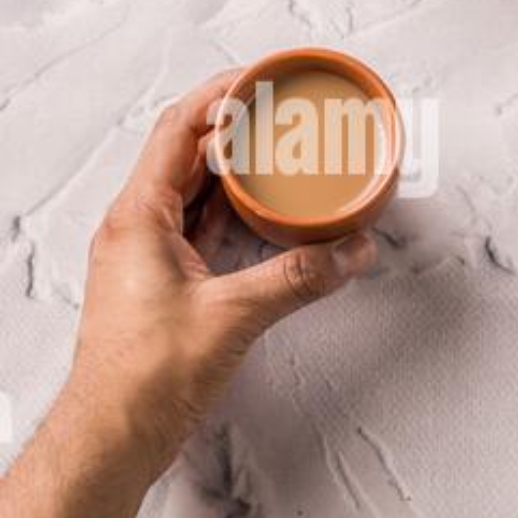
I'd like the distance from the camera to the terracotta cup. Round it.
61cm
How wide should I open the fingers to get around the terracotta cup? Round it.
7cm
